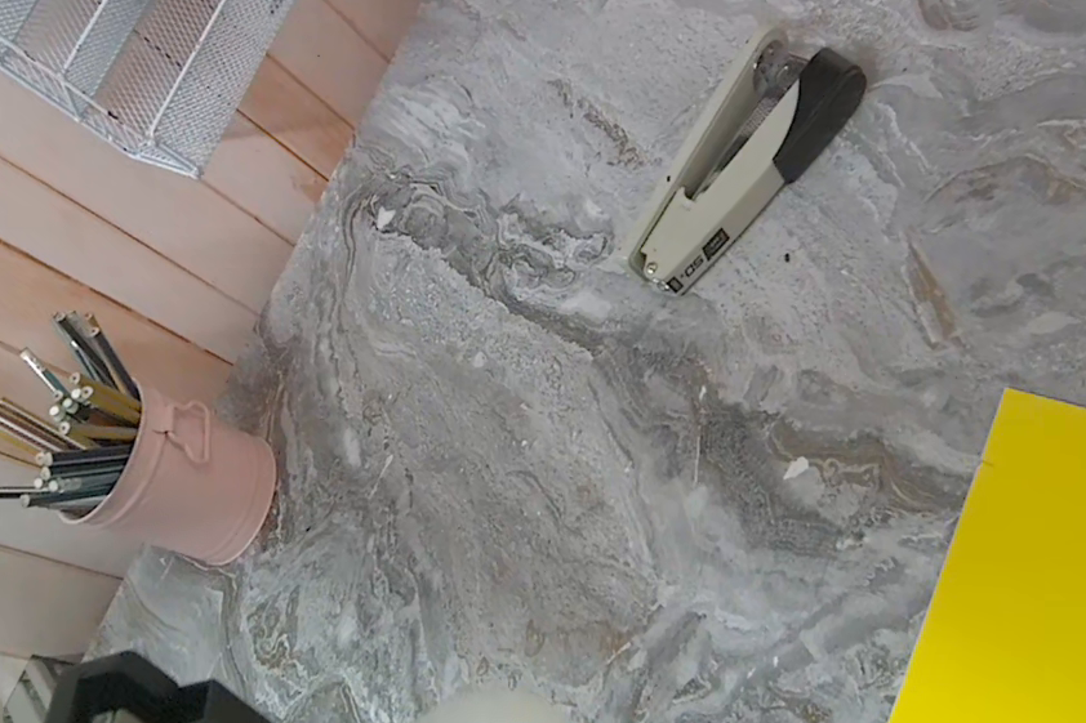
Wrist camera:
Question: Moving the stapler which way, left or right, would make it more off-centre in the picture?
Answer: right

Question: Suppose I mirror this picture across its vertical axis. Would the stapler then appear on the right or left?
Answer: left

